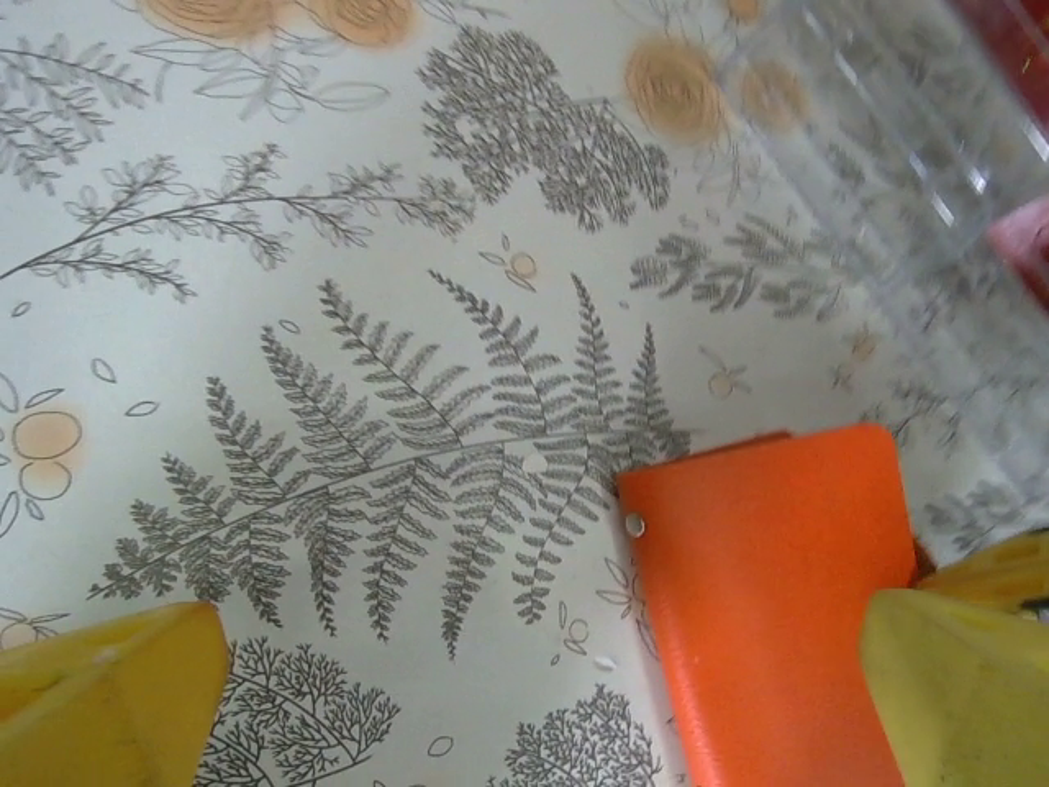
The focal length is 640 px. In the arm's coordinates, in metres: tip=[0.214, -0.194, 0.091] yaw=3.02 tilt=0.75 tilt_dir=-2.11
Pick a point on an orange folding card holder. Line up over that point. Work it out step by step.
Orange folding card holder: pixel (766, 548)
Where the gripper would land: (434, 591)
Error right in the picture ≈ 0.084 m
Error up in the picture ≈ 0.009 m
Picture right, in the arm's axes = (cos(yaw), sin(yaw)) = (cos(3.02), sin(3.02)) = (-0.993, 0.121)
Picture up, in the arm's axes = (-sin(yaw), cos(yaw)) = (-0.121, -0.993)
Move = error right × picture right + error up × picture up = 0.084 × (-0.993, 0.121) + 0.009 × (-0.121, -0.993) = (-0.085, 0.001) m
Goal = tip + move = (0.214, -0.194) + (-0.085, 0.001) = (0.129, -0.193) m
Length of the move = √((-0.085)² + 0.001²) = 0.085 m
Already lined up (within 0.02 m)? 0.085 ≥ 0.02, so no
